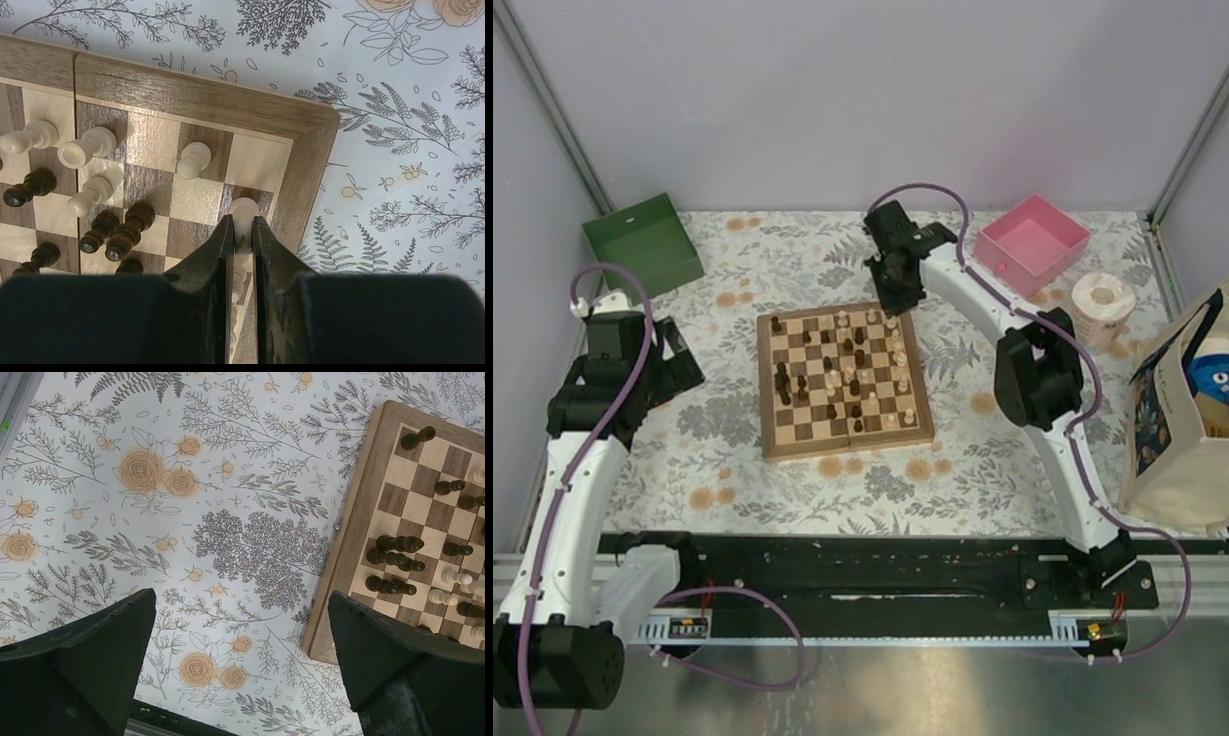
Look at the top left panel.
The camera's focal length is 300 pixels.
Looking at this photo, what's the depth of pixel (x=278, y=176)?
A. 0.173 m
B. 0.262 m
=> A
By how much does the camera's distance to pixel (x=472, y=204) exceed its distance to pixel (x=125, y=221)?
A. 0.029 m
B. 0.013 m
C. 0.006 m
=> A
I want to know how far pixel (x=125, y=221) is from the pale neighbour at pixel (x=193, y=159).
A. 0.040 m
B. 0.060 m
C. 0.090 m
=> B
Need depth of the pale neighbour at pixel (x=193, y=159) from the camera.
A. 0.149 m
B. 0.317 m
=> A
